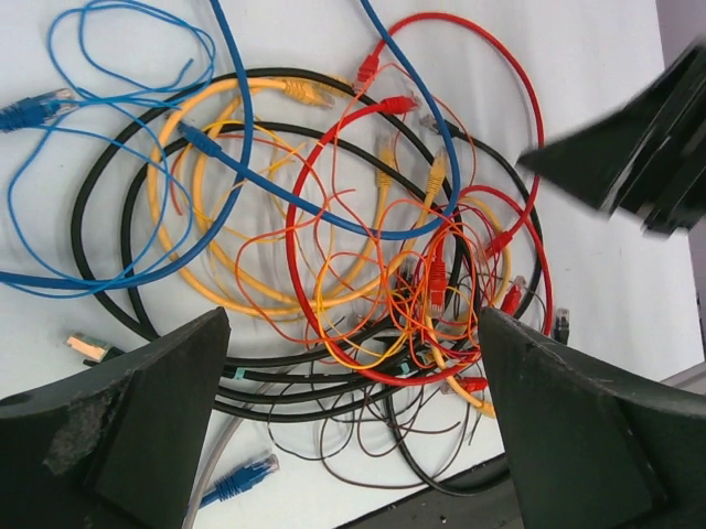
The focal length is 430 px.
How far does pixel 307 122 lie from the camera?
338 mm

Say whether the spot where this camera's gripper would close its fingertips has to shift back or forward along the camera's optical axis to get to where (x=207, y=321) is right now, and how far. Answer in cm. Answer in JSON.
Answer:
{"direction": "back", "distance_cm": 1.8}

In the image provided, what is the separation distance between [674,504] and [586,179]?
250 millimetres

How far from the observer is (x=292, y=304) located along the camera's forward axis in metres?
0.32

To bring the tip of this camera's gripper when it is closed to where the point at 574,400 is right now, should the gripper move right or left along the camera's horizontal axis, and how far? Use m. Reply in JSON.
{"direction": "right", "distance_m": 0.045}

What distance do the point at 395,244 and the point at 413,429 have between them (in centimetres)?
15.7

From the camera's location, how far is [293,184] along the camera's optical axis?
33.0 cm

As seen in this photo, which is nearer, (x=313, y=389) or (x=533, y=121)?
(x=313, y=389)

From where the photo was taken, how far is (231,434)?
0.29m

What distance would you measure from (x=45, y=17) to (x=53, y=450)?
304 mm

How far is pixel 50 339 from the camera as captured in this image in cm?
25.2

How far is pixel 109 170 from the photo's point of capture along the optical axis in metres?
0.27

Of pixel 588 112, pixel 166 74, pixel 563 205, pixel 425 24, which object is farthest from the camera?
pixel 588 112

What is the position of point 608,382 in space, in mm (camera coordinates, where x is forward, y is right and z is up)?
(83, 49, -22)

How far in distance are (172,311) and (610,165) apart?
0.960ft

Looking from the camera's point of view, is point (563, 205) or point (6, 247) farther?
point (563, 205)

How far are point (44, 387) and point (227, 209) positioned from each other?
0.21 m

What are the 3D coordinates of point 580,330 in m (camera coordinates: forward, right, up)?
(0.479, 0.251, -0.070)

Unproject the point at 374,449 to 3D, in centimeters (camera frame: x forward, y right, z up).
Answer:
(34.9, 1.4, -14.7)

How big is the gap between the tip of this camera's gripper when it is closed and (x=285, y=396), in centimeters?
17.5

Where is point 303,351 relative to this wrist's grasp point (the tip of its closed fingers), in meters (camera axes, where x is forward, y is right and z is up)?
(0.173, -0.038, -0.045)

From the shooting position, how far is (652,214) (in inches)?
10.18

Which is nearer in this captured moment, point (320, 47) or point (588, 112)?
point (320, 47)

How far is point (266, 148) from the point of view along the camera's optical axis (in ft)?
1.05

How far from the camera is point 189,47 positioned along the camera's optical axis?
0.983ft

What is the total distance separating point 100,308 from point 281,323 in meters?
0.12

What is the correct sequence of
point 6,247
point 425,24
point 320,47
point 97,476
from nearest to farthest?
1. point 97,476
2. point 6,247
3. point 320,47
4. point 425,24
